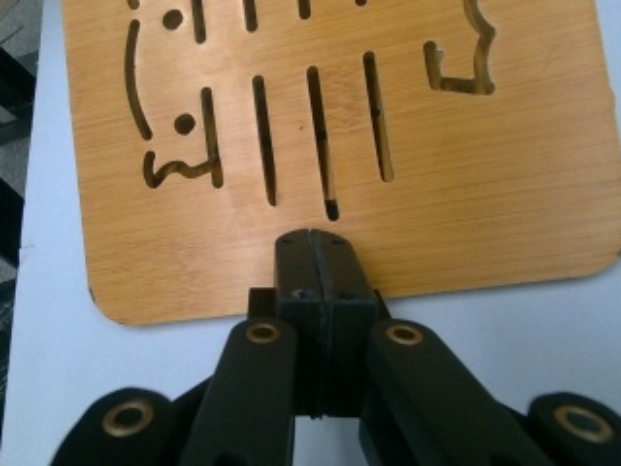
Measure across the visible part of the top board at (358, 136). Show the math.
Physical size ≈ 15.0 cm
Edge pixels: (79, 164), (614, 112)
Size in pixels = √((614 - 79)² + (164 - 112)²) = 538 px
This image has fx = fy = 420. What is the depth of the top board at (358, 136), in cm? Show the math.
Distance = focal length · physical size / size in pixels = 420 · 15.0 / 538 = 11.7 cm
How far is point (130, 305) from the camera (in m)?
0.118
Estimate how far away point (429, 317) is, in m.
0.105
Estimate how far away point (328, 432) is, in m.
0.101
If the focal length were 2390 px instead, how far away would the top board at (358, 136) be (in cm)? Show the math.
Distance = focal length · physical size / size in pixels = 2390 · 15.0 / 538 = 66.6 cm
